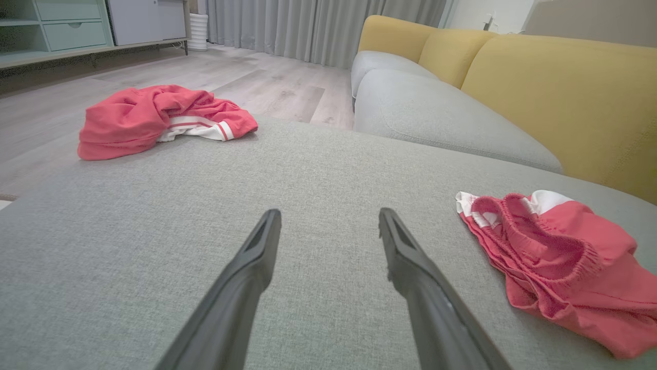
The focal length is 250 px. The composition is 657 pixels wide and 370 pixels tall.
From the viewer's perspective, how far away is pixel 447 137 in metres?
0.660

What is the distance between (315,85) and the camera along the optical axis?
237.5 centimetres

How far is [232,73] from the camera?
2228mm

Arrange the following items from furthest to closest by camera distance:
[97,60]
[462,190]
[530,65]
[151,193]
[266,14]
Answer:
[266,14], [97,60], [530,65], [462,190], [151,193]

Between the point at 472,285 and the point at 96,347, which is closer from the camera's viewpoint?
the point at 96,347

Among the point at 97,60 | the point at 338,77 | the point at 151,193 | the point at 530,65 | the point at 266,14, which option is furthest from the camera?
the point at 266,14

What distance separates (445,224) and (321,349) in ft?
0.606

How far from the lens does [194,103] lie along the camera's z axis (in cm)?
36.2

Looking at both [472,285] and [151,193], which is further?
[151,193]

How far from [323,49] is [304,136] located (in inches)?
140.52

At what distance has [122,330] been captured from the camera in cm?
15.9

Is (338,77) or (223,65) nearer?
(223,65)

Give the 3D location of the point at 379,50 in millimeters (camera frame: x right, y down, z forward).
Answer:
(531, -1515, 2580)

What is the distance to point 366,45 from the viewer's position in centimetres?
259.4

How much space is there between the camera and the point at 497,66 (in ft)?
3.946

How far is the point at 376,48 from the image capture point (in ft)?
8.456

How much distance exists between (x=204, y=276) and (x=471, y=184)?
1.153 feet

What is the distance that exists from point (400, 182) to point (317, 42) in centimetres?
369.9

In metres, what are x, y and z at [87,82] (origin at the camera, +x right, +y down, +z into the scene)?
(-1.514, -0.708, 1.489)

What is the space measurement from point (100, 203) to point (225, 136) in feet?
0.548

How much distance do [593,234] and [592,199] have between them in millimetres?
234

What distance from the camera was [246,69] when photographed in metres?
2.460

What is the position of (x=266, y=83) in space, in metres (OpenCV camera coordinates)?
(-0.534, -0.960, 2.132)
